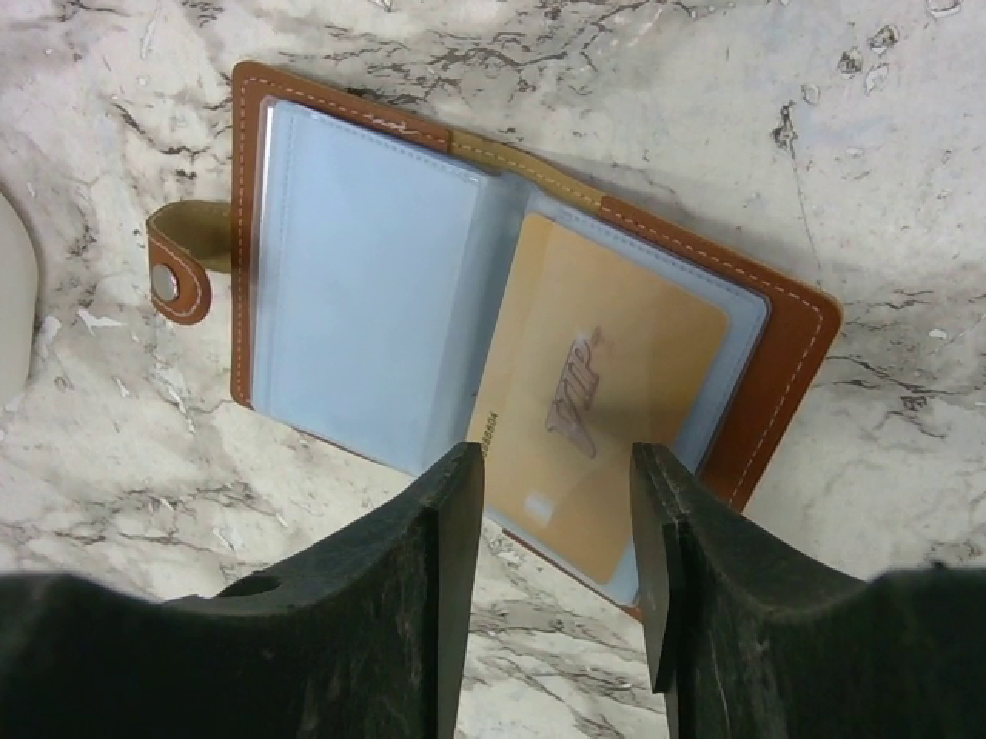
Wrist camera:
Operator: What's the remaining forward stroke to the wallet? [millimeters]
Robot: About 40 mm.
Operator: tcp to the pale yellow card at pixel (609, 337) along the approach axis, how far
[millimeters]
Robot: About 23 mm.
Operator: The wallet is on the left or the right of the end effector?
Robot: Left.
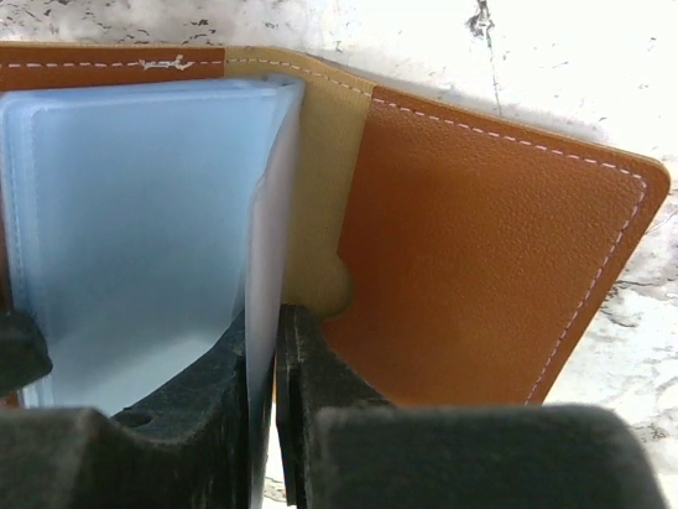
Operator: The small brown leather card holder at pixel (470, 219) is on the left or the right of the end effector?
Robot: Right.
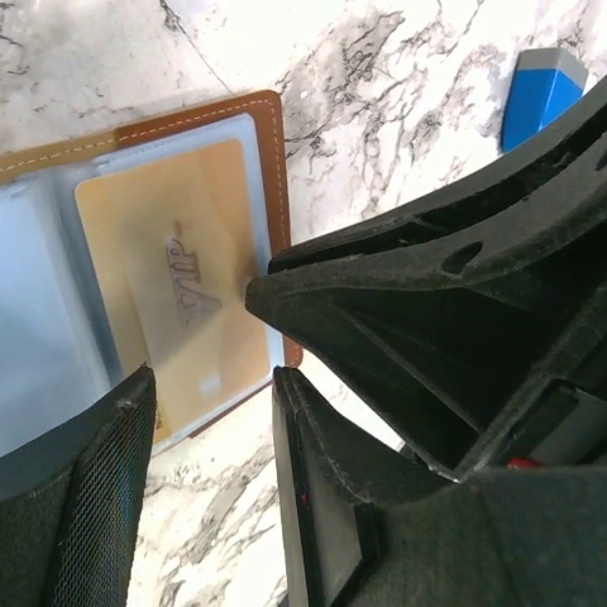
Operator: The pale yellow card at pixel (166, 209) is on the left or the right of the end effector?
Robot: Left.
